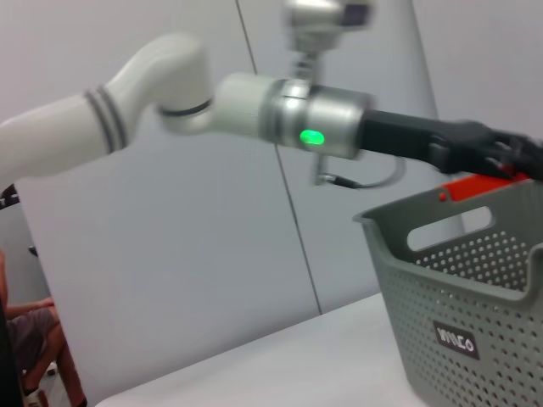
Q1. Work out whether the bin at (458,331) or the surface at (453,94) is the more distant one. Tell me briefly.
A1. The surface at (453,94) is more distant.

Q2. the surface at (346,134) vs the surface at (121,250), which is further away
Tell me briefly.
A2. The surface at (121,250), it's more distant.

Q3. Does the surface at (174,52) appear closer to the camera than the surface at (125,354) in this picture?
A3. Yes.

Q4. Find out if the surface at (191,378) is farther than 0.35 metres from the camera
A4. Yes.

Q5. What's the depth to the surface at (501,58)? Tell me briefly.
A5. I'd say 0.717 metres.

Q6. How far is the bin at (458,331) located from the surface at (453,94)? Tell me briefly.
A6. Estimated: 0.537 metres.

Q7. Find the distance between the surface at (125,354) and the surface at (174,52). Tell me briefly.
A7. Roughly 0.507 metres in a straight line.

